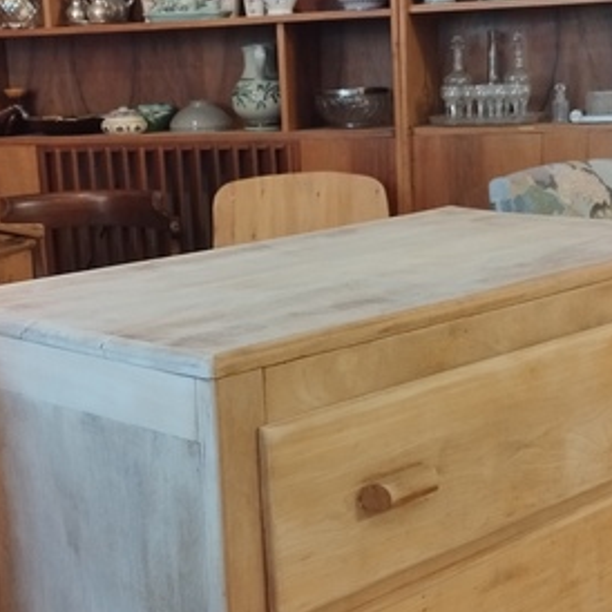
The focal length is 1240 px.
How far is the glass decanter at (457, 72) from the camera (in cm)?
360.9
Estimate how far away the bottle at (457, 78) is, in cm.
360.9
